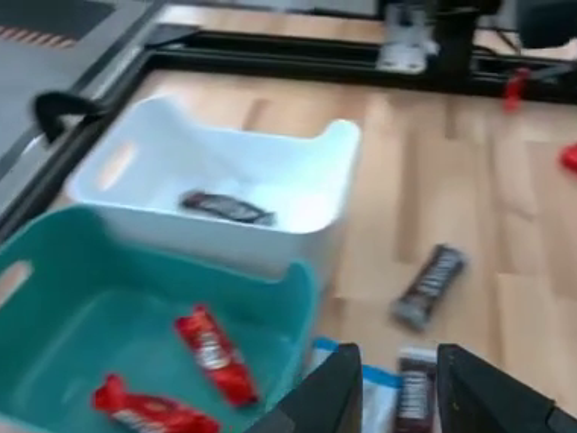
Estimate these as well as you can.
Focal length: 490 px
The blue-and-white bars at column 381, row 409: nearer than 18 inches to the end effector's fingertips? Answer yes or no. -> yes
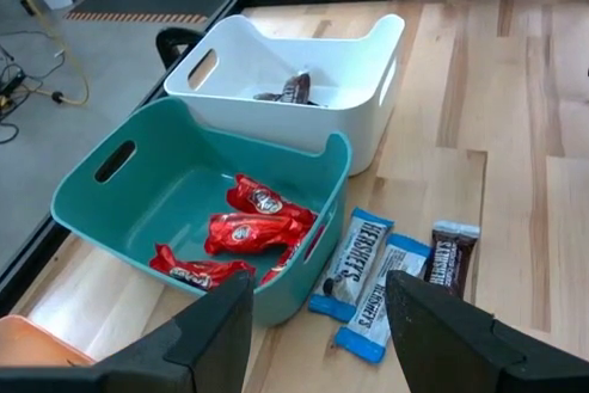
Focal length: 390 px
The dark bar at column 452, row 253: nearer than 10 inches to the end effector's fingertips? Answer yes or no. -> yes
